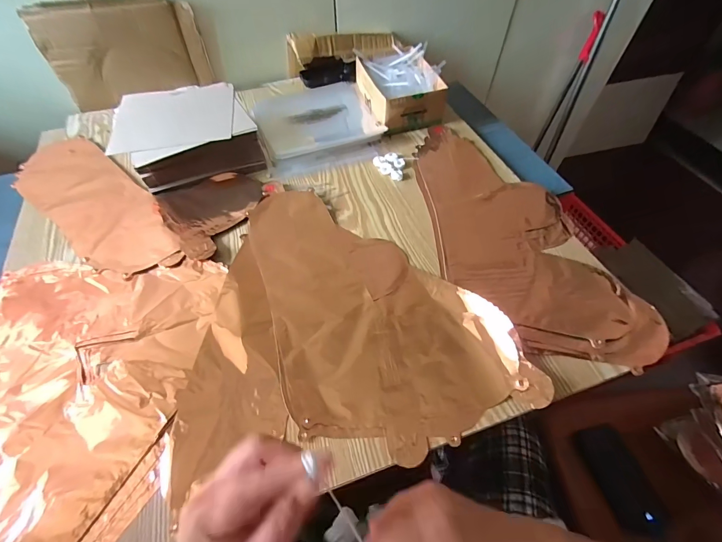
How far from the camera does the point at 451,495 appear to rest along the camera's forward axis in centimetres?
24.9

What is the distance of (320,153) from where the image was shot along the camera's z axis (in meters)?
0.640

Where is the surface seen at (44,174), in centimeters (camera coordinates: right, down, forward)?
(-57.2, -17.4, 60.3)

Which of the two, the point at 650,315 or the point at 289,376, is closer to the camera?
the point at 289,376

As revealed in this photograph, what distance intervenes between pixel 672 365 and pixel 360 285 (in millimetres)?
614

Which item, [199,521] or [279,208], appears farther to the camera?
[279,208]

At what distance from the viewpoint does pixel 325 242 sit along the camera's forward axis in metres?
0.514

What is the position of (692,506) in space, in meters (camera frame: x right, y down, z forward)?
(0.535, 0.380, 0.566)

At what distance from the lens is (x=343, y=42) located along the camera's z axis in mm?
770

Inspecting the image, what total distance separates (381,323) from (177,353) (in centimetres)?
25.0

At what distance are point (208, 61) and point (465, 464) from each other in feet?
3.051

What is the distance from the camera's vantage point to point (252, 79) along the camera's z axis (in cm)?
77.9

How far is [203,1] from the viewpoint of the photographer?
0.655 m

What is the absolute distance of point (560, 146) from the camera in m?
1.457

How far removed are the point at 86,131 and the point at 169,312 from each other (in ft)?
1.720

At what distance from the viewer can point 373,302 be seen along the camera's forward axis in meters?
0.449

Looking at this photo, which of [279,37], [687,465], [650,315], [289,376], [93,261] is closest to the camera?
[289,376]

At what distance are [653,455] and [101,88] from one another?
1276mm

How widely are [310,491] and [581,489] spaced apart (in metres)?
0.658

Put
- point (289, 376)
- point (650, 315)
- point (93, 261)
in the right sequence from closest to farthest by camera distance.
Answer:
point (289, 376) < point (650, 315) < point (93, 261)

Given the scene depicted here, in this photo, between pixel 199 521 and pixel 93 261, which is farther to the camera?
pixel 93 261

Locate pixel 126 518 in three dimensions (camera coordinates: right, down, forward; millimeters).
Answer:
(-221, 233, 316)

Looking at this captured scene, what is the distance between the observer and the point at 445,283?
45.6 cm
